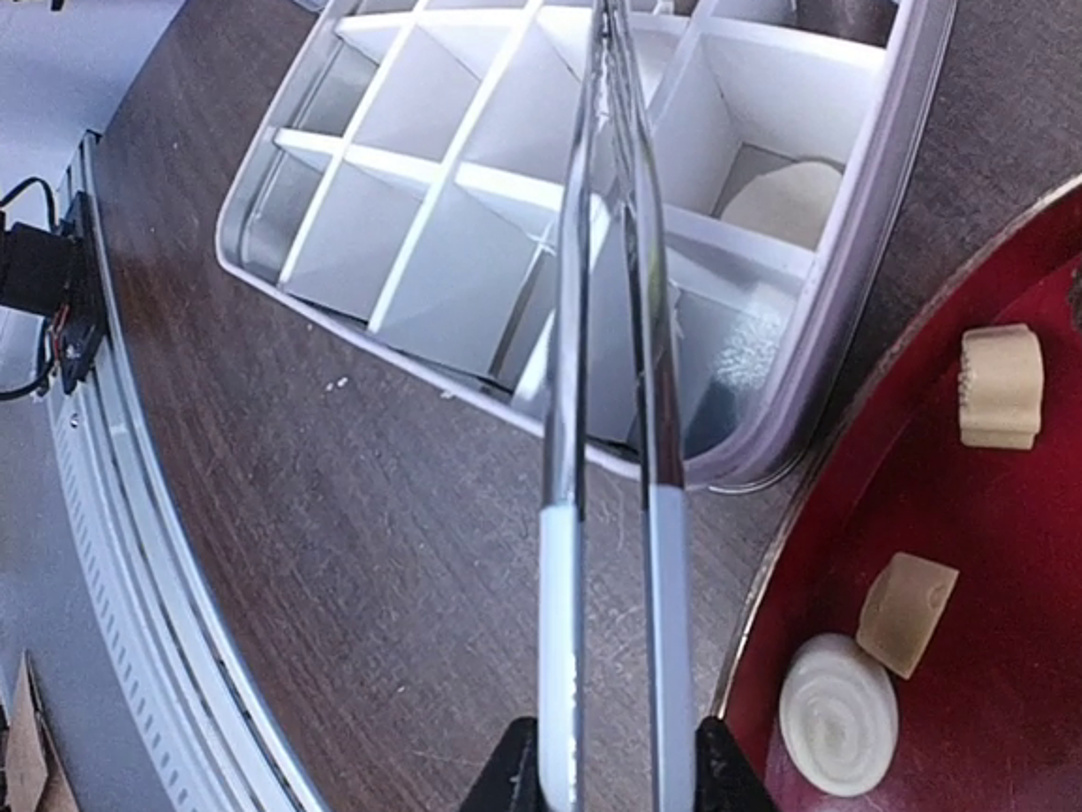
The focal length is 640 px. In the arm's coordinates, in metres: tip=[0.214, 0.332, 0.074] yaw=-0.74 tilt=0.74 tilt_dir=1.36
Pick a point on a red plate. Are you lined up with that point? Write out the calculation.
Red plate: pixel (1052, 698)
Where the gripper would land if lowered straight down: (619, 744)
Error right in the image ≈ 0.081 m
Error up in the image ≈ -0.010 m (measured in the arm's xy plane; from this camera angle, the point appears above the landing spot)
Image right, in the arm's axes = (cos(yaw), sin(yaw)) = (cos(-0.74), sin(-0.74)) = (0.738, -0.674)
Image up, in the arm's axes = (-sin(yaw), cos(yaw)) = (0.674, 0.738)
Move = error right × image right + error up × image up = 0.081 × (0.738, -0.674) + (-0.010) × (0.674, 0.738) = (0.053, -0.062) m
New position = tip + move = (0.214, 0.332) + (0.053, -0.062) = (0.267, 0.270) m
Distance to move = √(0.053² + (-0.062)²) = 0.082 m
Lined up (within 0.02 m)? 0.082 ≥ 0.02, so no
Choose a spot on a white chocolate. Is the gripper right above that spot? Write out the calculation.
White chocolate: pixel (1002, 380)
Where the gripper would land if lowered straight down: (619, 744)
Error right in the image ≈ 0.067 m
Error up in the image ≈ 0.060 m
Image right, in the arm's axes = (cos(yaw), sin(yaw)) = (cos(-0.74), sin(-0.74)) = (0.738, -0.674)
Image up, in the arm's axes = (-sin(yaw), cos(yaw)) = (0.674, 0.738)
Move = error right × image right + error up × image up = 0.067 × (0.738, -0.674) + 0.060 × (0.674, 0.738) = (0.090, -0.001) m
New position = tip + move = (0.214, 0.332) + (0.090, -0.001) = (0.304, 0.331) m
Distance to move = √(0.090² + (-0.001)²) = 0.090 m
Lined up (within 0.02 m)? 0.090 ≥ 0.02, so no
